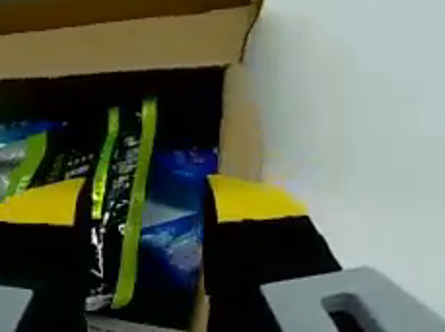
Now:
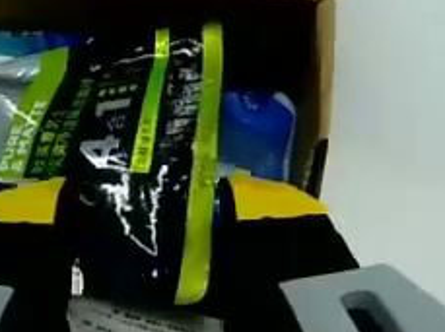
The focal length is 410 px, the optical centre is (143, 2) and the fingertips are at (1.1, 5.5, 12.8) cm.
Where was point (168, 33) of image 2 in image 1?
[117, 111]
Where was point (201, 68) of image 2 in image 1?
[140, 135]
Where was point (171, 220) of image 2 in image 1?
[113, 250]
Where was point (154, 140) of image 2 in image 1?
[104, 193]
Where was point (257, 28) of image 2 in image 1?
[185, 96]
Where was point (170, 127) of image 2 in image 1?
[115, 183]
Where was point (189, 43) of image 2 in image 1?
[133, 116]
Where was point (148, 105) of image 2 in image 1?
[101, 168]
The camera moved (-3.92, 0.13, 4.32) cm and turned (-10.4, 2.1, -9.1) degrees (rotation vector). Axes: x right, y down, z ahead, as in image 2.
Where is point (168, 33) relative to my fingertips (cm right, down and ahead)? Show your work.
In image 1: (117, 111)
Lens distortion: small
With the camera's turn undone = (117, 111) rotated by (10.4, -2.1, 9.1) degrees = (92, 28)
Parallax in x = 92 - 168 = -76 px
Pixels from centre = 92 - 143 = -51 px
Depth = (focal length × move right - pixels from centre × move ahead) / parallax = (410 × (-3.92) - (-51) × 4.32) / (-76) = (-1607.2 - (-220.32)) / (-76) = -1386.88 / (-76) = 18.2 cm
Right of the camera = (x - centre x) × depth / focal length = (168 - 143) × 18.2 / 410 = 1.1 cm
Down from the camera = (y - centre y) × depth / focal length = (33 - 2) × 18.2 / 410 = 1.4 cm
Offset = (right, down, depth) - fingertips = (1.1, 1.4, 18.2) - (1.1, 5.5, 12.8) = (0.0, -4.1, 5.4) cm
Between the fingers? no
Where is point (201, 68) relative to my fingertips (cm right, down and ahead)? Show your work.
In image 1: (140, 135)
Lens distortion: small
With the camera's turn undone = (140, 135) rotated by (10.4, -2.1, 9.1) degrees = (111, 54)
Parallax in x = 111 - 201 = -90 px
Pixels from centre = 111 - 143 = -32 px
Depth = (focal length × move right - pixels from centre × move ahead) / parallax = (410 × (-3.92) - (-32) × 4.32) / (-90) = (-1607.2 - (-138.24)) / (-90) = -1468.96 / (-90) = 16.3 cm
Right of the camera = (x - centre x) × depth / focal length = (201 - 143) × 16.3 / 410 = 2.3 cm
Down from the camera = (y - centre y) × depth / focal length = (68 - 2) × 16.3 / 410 = 2.6 cm
Offset = (right, down, depth) - fingertips = (2.3, 2.6, 16.3) - (1.1, 5.5, 12.8) = (1.2, -2.9, 3.5) cm
Between the fingers? no
